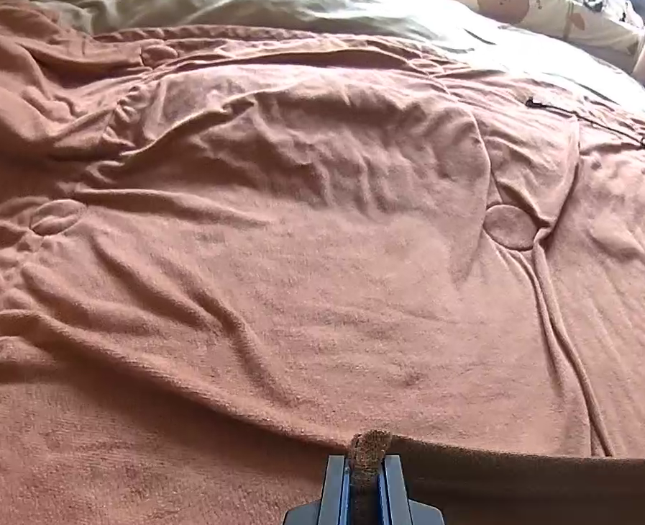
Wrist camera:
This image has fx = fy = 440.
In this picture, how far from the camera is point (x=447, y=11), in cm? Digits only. 92.4
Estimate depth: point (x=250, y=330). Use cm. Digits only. 25.1
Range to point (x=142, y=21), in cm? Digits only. 60.0
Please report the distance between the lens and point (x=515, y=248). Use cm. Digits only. 34.2
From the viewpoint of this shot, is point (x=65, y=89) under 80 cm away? Yes
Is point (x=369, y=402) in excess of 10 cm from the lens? Yes
